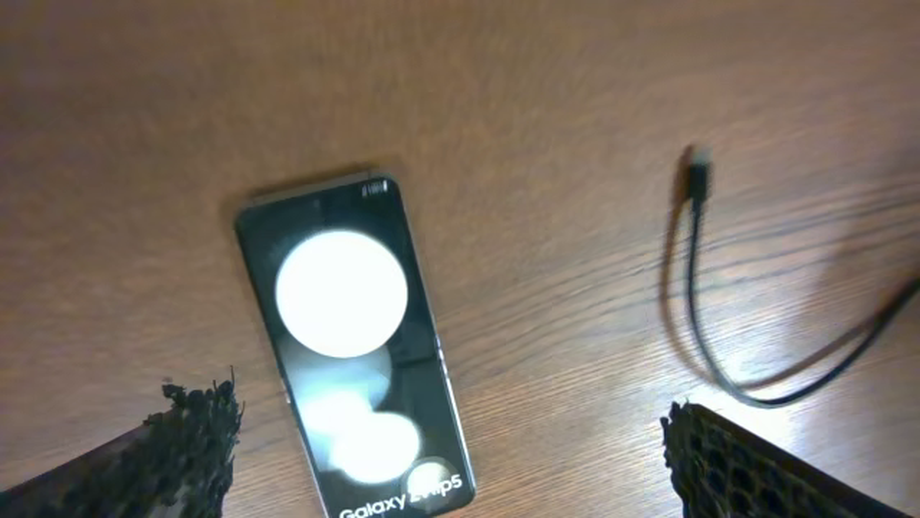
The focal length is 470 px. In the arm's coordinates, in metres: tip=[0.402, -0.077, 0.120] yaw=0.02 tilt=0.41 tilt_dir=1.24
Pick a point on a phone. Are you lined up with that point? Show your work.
Phone: at (371, 377)
Where the gripper would land: (419, 314)
Error right in the image ≈ -0.022 m
Error up in the image ≈ -0.030 m
Image right, in the arm's axes = (cos(yaw), sin(yaw)) = (cos(0.02), sin(0.02)) = (1.000, 0.020)
Image up, in the arm's axes = (-sin(yaw), cos(yaw)) = (-0.020, 1.000)
Move = error right × image right + error up × image up = -0.022 × (1.000, 0.020) + (-0.030) × (-0.020, 1.000) = (-0.021, -0.030) m
New position = tip + move = (0.402, -0.077) + (-0.021, -0.030) = (0.381, -0.107) m
Length of the move = √((-0.021)² + (-0.030)²) = 0.037 m
Lined up (within 0.02 m)? 0.037 ≥ 0.02, so no
